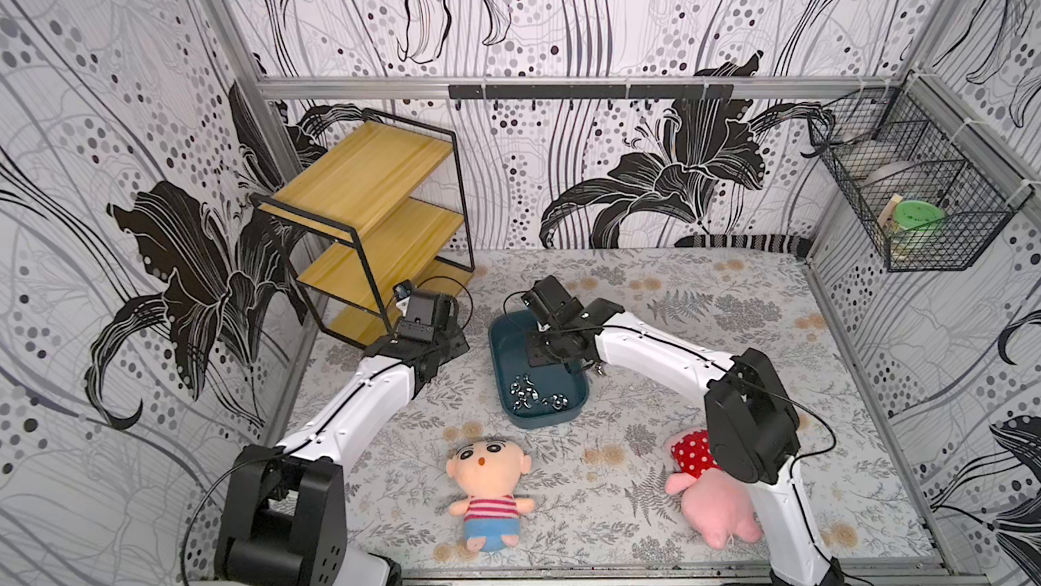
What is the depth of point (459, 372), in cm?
102.9
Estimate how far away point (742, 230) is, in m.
1.24
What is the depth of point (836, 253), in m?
1.19
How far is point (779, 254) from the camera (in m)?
1.24
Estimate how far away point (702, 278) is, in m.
1.18
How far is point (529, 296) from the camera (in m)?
0.77
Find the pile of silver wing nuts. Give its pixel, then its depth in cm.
(524, 395), 97.9 cm
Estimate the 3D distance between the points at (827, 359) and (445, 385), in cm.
78.1
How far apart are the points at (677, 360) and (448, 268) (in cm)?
71.8
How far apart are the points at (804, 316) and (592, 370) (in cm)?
49.2
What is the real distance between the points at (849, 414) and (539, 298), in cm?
65.6
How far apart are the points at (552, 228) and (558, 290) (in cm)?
49.7
